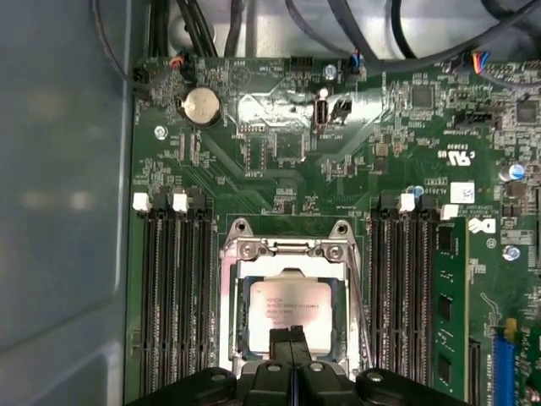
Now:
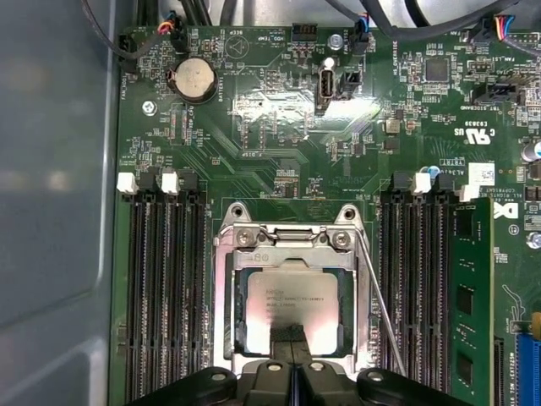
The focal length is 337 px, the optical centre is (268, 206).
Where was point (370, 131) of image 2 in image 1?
[361, 153]
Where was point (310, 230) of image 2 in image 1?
[307, 244]
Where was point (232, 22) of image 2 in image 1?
[235, 52]
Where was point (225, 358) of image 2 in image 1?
[229, 359]
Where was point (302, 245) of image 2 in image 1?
[299, 257]
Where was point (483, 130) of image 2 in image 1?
[463, 153]
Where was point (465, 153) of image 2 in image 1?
[447, 173]
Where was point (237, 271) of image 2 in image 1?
[240, 280]
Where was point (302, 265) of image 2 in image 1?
[299, 275]
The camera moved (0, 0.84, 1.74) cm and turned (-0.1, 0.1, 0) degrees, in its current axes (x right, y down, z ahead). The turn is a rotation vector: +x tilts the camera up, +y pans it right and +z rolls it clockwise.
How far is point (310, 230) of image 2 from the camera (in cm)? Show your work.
Match in image 1: (307, 244)
Lens distortion: small
Without the rotation = (307, 244) rotated by (0.1, -0.1, 0) degrees = (306, 243)
Disparity in y = 243 - 230 = 13 px
Pixels from centre = 243 - 206 = 37 px
Depth = (focal length * move down - pixels from centre * move ahead) / disparity = (337 * 0.84 - 37 * 1.74) / 13 = (283.08 - 64.38) / 13 = 218.7 / 13 = 16.8 cm
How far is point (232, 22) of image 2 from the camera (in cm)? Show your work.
Match in image 1: (235, 52)
Lens distortion: small
Without the rotation = (235, 52) rotated by (0.1, -0.1, 0) degrees = (234, 51)
Disparity in y = 51 - 22 = 29 px
Pixels from centre = 51 - 206 = -155 px
Depth = (focal length * move down - pixels from centre * move ahead) / disparity = (337 * 0.84 - (-155) * 1.74) / 29 = (283.08 - (-269.7)) / 29 = 552.78 / 29 = 19.1 cm
